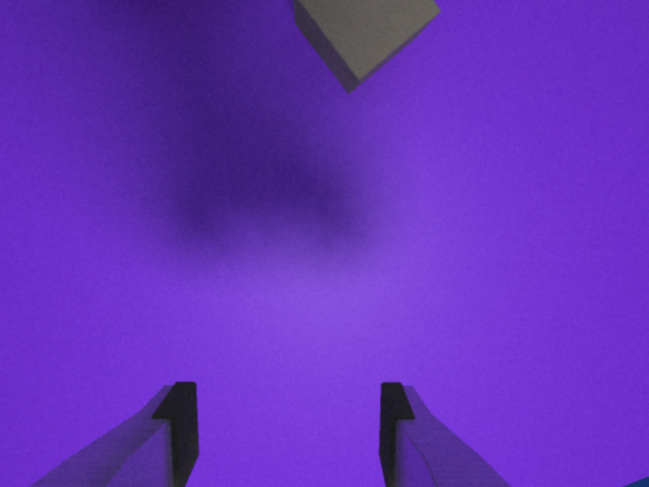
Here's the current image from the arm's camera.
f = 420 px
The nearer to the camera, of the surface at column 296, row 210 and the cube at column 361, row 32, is the cube at column 361, row 32.
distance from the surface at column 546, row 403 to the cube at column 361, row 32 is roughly 27 cm
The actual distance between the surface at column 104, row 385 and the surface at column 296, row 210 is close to 17 cm.
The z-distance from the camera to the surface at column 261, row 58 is 24 cm.
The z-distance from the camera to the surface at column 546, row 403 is 30 cm.
